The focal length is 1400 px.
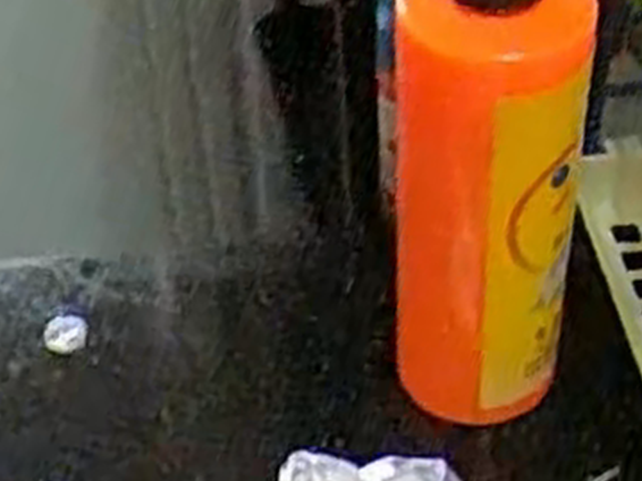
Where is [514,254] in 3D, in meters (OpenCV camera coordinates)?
(0.062, 0.005, 0.446)

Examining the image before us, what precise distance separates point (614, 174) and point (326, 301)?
120mm

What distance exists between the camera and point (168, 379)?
532 millimetres

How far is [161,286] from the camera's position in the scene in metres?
0.565

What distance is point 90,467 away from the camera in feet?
1.658

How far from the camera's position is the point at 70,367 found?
1.763 feet

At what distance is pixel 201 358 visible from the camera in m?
0.534

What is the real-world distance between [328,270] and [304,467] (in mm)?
141

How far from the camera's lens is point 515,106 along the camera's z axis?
0.413 m

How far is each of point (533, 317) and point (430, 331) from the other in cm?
4.9

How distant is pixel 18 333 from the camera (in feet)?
1.808

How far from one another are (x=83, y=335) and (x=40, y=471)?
0.199 feet

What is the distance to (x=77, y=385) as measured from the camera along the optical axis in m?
0.531

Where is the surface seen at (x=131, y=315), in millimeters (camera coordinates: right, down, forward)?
(-75, 30, 555)

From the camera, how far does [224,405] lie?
1.705 feet

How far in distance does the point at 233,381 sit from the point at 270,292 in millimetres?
47

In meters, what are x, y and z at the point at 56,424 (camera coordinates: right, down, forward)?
(-0.099, 0.069, 0.521)
